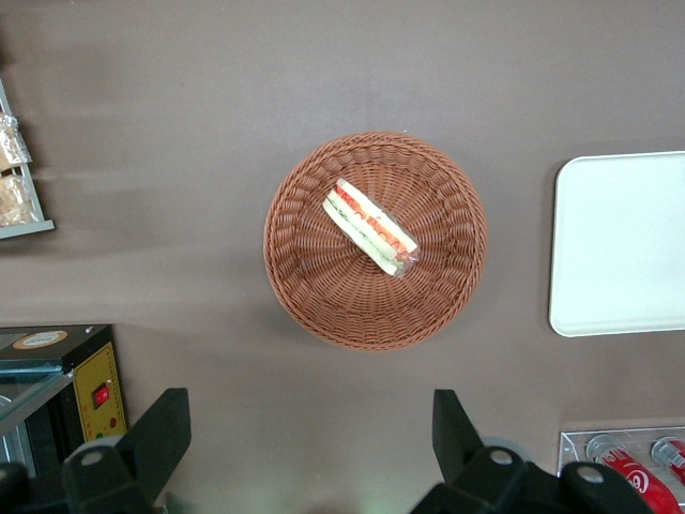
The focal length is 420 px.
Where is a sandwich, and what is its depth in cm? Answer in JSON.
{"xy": [370, 228], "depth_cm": 49.8}
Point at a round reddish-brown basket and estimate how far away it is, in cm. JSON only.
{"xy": [294, 278], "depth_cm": 58.9}
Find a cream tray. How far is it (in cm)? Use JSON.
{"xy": [621, 246], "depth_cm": 60.5}
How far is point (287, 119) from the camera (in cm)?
56.4
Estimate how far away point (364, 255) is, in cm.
59.9
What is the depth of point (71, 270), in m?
0.608
